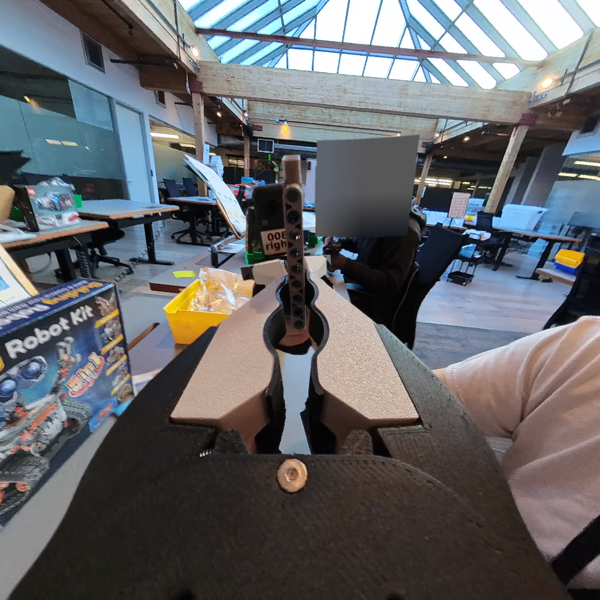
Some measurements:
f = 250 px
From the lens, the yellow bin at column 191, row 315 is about 59.0 centimeters away.
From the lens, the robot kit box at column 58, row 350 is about 31.5 centimeters away.
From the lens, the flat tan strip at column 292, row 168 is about 10.2 centimeters away.
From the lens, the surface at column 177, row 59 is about 475.2 centimeters away.
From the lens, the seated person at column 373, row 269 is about 116.1 centimeters away.
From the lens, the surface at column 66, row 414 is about 34.0 centimeters away.
